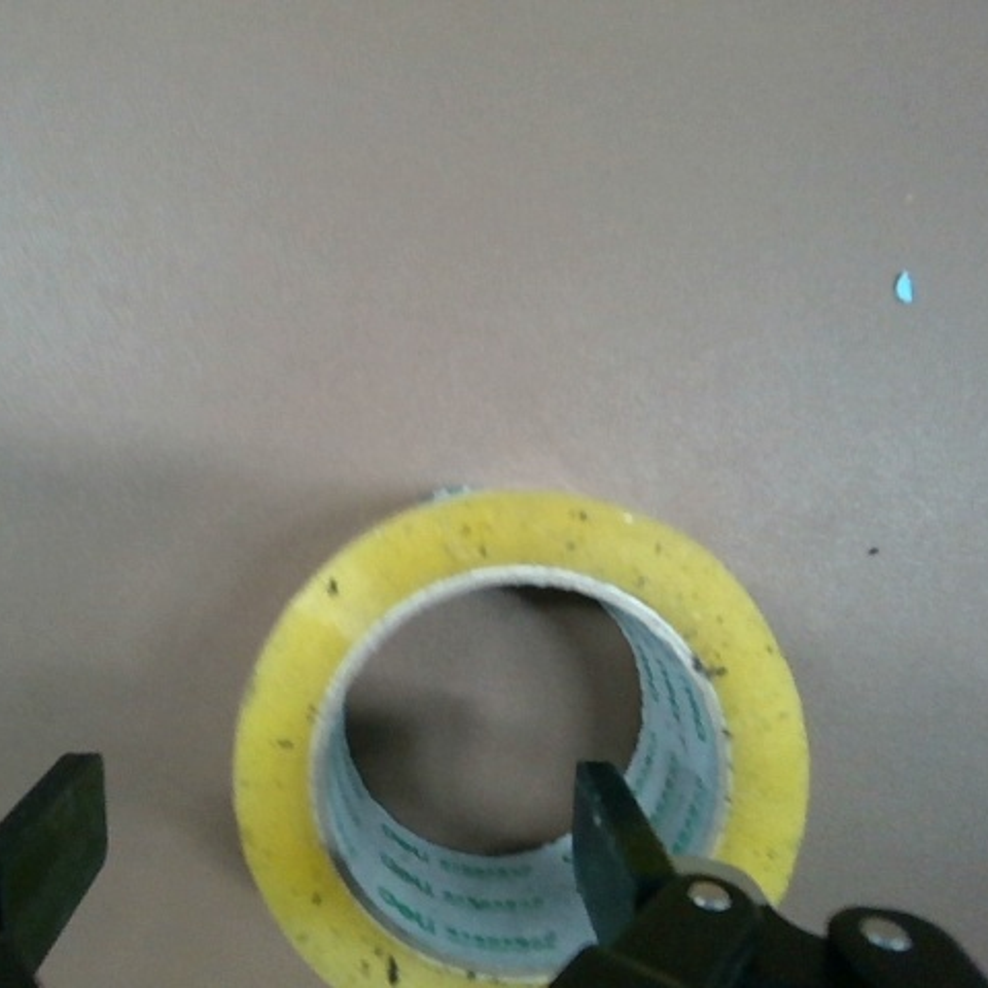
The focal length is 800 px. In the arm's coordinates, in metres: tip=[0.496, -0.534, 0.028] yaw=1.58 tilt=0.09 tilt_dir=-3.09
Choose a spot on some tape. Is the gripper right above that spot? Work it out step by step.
Tape: at (381, 906)
Where the gripper would land: (341, 804)
Error right in the picture ≈ 0.008 m
Error up in the picture ≈ -0.019 m
Picture right, in the arm's axes = (cos(yaw), sin(yaw)) = (cos(1.58), sin(1.58)) = (-0.009, 1.000)
Picture up, in the arm's axes = (-sin(yaw), cos(yaw)) = (-1.000, -0.009)
Move = error right · picture right + error up · picture up = 0.008 · (-0.009, 1.000) + (-0.019) · (-1.000, -0.009) = (0.019, 0.008) m
New position = tip + move = (0.496, -0.534) + (0.019, 0.008) = (0.515, -0.526) m
Distance to move = √(0.019² + 0.008²) = 0.021 m
Lined up (within 0.02 m)? 0.021 ≥ 0.02, so no
